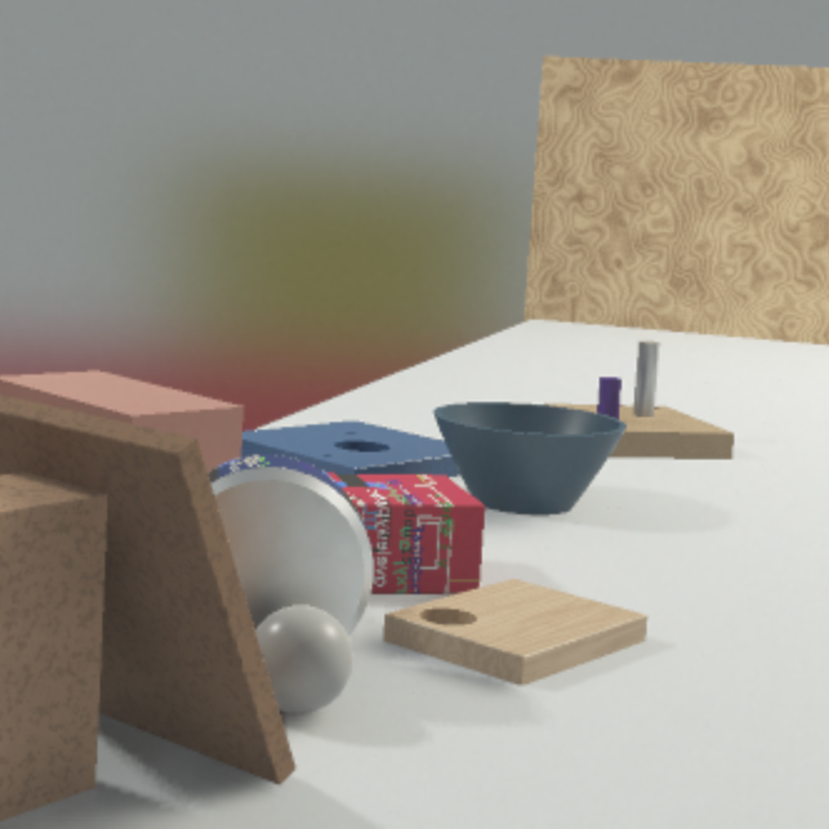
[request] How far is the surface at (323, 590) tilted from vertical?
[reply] about 0 deg
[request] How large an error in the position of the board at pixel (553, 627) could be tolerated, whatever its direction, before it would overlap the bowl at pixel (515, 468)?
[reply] about 0.17 m
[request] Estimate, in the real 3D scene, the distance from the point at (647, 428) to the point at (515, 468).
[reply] about 0.28 m
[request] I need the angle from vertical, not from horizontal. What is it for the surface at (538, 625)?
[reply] about 90 deg
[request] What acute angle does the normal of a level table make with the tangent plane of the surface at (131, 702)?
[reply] about 25 deg
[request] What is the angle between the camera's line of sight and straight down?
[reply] about 81 deg
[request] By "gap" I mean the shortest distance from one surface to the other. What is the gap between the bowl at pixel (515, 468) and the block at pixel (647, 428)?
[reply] about 0.14 m
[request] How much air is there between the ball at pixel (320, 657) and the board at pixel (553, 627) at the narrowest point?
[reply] about 0.07 m
